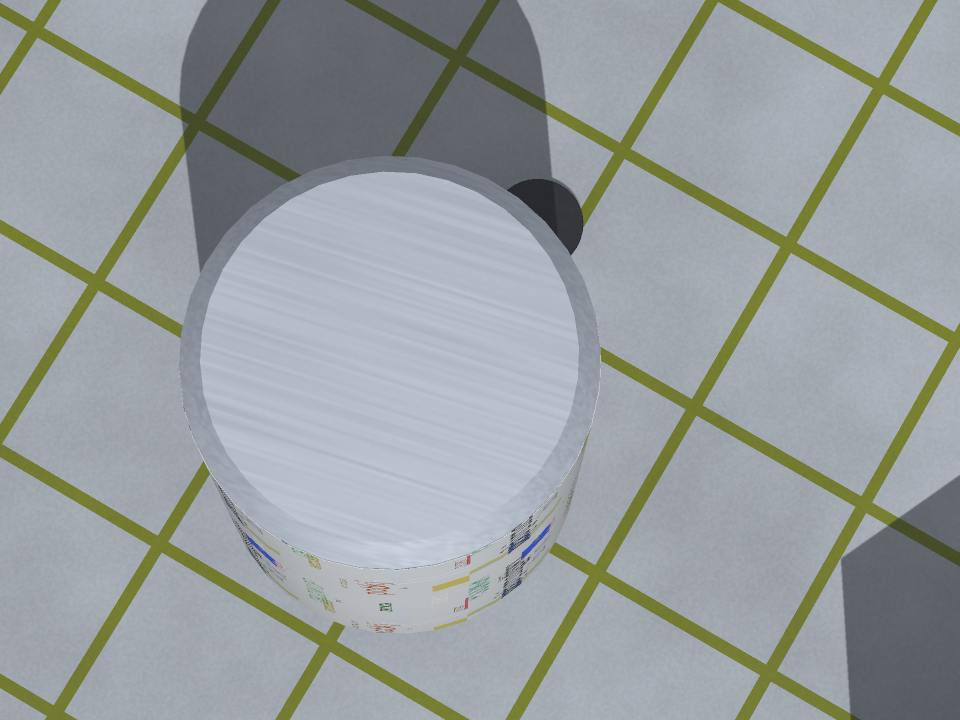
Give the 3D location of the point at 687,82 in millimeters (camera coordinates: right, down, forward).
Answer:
(45, -60, 640)

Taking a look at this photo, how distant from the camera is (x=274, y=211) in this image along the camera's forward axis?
0.520m

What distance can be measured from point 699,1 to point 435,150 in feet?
0.218

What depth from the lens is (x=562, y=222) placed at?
63.2 cm

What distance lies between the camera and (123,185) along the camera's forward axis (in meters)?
0.634

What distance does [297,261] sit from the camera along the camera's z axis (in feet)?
1.701

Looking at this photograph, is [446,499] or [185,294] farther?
[185,294]

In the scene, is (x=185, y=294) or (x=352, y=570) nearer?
(x=352, y=570)

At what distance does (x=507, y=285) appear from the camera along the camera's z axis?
51.8 cm

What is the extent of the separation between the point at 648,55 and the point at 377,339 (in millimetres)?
150

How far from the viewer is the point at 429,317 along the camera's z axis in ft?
1.695

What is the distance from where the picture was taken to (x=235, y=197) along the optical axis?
24.96 inches

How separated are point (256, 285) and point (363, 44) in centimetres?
13.6

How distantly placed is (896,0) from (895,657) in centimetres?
14.3

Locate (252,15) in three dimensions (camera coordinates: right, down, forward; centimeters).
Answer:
(-4.9, -7.5, 64.2)

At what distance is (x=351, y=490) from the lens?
1.675 ft

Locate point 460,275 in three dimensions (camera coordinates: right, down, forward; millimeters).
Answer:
(-3, -15, 518)

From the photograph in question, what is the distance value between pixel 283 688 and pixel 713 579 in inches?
3.64

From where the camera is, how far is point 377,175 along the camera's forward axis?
1.712 feet

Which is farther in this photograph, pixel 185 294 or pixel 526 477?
pixel 185 294

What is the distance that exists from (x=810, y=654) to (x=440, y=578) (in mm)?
115
